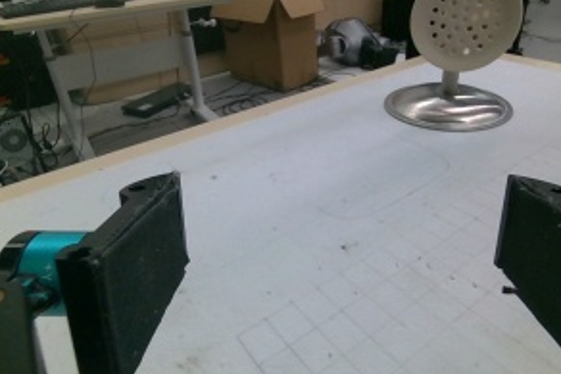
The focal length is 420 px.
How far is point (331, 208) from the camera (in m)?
0.343
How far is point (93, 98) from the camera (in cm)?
241.3
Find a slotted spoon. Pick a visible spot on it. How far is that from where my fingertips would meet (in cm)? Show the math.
Where the fingertips would meet: pixel (335, 205), depth ≈ 11.4 cm
Slotted spoon: pixel (467, 6), depth ≈ 43.8 cm
Ahead = object depth − fingertip depth = 43.8 − 11.4 = 32.4 cm
Right of the fingertips ≈ 16.8 cm
Down from the fingertips ≈ -18.9 cm
Straight-line distance = √(ahead² + right² + down²) = √(32.4² + 16.8² + (-18.9)²) = 41.1 cm
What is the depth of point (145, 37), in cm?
225.4
